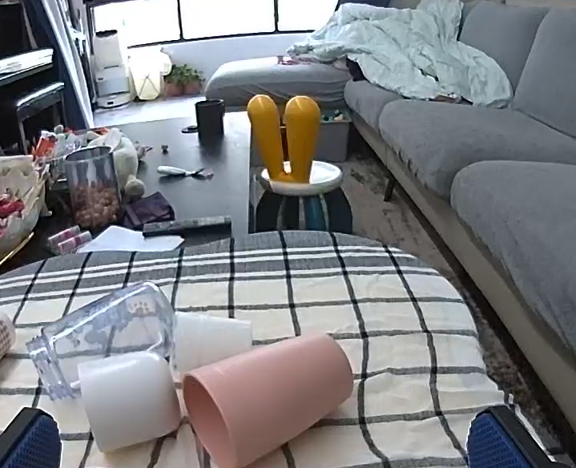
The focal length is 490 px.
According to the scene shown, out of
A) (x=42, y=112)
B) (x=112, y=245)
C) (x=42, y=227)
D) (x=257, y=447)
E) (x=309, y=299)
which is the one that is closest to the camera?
(x=257, y=447)

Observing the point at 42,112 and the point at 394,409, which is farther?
the point at 42,112

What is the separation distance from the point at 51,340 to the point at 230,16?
4569 millimetres

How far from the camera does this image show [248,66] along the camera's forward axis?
2.71 m

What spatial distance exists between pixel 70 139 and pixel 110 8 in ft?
12.22

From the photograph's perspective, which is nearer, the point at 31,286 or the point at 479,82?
the point at 31,286

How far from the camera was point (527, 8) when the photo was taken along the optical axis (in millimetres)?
1885

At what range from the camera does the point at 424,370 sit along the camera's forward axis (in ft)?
1.29

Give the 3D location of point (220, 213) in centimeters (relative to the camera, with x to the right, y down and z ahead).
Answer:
(-12.6, -3.9, 92.2)

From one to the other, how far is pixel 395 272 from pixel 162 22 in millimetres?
4496

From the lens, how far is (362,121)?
2.21 metres

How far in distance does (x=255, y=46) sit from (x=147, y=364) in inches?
180.99

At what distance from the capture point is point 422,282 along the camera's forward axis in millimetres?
516

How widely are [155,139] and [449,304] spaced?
119.8 centimetres

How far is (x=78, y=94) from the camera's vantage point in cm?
310.9

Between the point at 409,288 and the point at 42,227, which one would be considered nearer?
the point at 409,288

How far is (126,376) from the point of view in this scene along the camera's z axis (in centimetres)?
31.6

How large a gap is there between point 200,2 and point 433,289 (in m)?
4.48

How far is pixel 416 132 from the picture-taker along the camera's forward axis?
1441 mm

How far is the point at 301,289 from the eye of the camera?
0.51 metres

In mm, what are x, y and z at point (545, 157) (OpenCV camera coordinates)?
(725, -225, 1246)

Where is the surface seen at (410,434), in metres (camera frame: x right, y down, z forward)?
(0.091, 0.145, 0.332)

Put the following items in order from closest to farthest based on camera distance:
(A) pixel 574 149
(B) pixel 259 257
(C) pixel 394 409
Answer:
(C) pixel 394 409 < (B) pixel 259 257 < (A) pixel 574 149
